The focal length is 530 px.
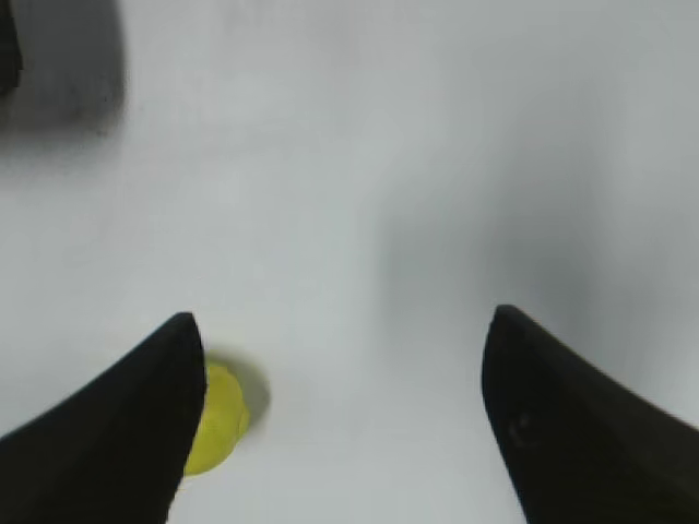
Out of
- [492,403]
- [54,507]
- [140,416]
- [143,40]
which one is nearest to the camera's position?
[54,507]

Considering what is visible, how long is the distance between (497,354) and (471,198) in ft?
0.630

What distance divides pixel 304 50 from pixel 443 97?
0.255ft

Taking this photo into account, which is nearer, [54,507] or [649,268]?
[54,507]

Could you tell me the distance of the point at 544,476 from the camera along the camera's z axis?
0.300 ft

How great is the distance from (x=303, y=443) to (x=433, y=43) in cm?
23.8

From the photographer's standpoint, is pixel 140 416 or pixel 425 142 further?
pixel 425 142

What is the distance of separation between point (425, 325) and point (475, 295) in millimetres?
33

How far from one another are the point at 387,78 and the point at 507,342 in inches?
8.24

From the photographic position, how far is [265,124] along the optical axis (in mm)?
291

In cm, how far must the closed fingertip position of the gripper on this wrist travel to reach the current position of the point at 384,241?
18.1

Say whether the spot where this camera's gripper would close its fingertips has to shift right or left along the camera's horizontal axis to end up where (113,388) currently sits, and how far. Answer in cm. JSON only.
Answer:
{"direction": "left", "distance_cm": 3.7}

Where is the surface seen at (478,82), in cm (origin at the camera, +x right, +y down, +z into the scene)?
(6.7, -8.4, 28.3)

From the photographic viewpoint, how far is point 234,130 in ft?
0.957

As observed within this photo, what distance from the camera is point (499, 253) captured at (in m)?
0.298

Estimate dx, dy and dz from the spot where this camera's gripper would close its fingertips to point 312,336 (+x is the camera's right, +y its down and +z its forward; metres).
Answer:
(-0.021, 0.029, 0.189)

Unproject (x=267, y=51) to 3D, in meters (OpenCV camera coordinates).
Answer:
(-0.045, -0.101, 0.284)

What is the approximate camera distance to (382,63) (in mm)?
284

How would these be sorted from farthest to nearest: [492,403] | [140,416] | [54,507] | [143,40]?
1. [143,40]
2. [492,403]
3. [140,416]
4. [54,507]

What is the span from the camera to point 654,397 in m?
0.308

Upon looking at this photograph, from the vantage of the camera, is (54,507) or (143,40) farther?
(143,40)

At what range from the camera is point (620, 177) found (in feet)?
0.946

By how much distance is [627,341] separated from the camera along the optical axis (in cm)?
30.2

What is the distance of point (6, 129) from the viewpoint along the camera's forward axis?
0.297 m

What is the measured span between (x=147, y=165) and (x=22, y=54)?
3.42 inches

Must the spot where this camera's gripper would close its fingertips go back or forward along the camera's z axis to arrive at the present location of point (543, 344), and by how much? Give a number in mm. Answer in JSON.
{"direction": "back", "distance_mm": 22}

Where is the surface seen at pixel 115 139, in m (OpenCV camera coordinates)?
(-0.129, -0.056, 0.295)
